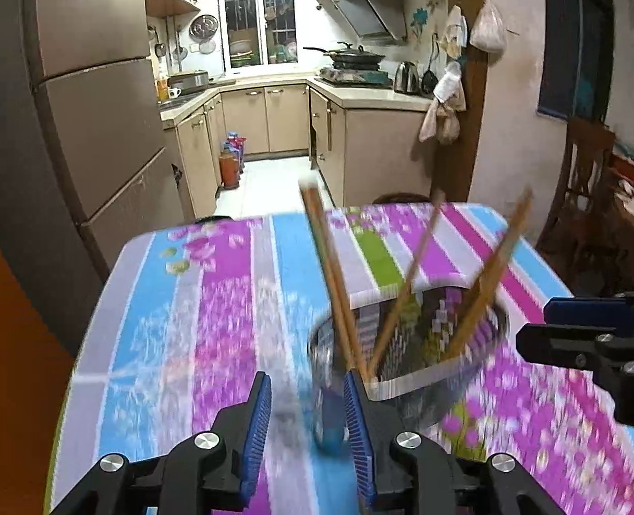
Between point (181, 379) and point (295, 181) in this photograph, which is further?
point (295, 181)

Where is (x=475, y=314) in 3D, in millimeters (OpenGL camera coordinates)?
(125, -42, -228)

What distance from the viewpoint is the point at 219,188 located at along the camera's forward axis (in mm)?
2511

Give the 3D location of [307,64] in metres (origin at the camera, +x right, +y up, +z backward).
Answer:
(-0.082, 2.050, -2.951)

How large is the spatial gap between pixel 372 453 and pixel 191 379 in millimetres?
311

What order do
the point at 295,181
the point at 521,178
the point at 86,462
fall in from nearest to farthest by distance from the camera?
the point at 86,462 < the point at 521,178 < the point at 295,181

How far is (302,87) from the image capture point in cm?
263.1

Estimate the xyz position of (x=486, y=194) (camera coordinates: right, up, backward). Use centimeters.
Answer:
(86.7, 34.3, -147.4)

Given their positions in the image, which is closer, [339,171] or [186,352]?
[186,352]

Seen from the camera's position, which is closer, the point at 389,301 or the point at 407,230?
the point at 389,301

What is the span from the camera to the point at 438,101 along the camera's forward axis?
129.6 centimetres

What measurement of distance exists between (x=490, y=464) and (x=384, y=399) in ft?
0.36

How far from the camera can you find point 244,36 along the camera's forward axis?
2.73 meters

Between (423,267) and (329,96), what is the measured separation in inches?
59.33

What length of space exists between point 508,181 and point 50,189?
1.86 meters

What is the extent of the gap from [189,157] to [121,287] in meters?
1.33

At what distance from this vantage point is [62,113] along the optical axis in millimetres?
468

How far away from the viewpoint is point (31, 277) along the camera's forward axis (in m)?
0.63

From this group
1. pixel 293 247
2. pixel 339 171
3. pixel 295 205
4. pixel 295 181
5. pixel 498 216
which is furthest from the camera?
pixel 295 181

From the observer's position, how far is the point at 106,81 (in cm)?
60.9

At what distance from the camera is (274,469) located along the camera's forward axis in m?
0.25

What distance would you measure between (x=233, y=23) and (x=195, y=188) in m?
2.26

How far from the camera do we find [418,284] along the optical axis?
0.784 feet
